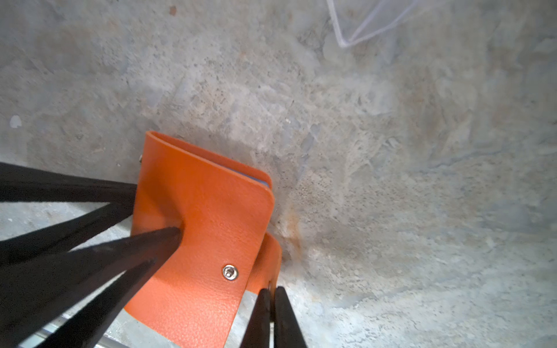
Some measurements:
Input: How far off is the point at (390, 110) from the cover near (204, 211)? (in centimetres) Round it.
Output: about 10 centimetres
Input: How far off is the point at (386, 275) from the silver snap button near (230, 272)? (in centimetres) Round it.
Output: about 9 centimetres
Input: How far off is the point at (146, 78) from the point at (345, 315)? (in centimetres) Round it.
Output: about 18 centimetres
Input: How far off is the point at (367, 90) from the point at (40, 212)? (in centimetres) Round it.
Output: about 22 centimetres
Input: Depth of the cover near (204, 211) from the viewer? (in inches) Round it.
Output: about 4 inches
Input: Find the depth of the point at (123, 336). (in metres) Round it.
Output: about 0.15 metres
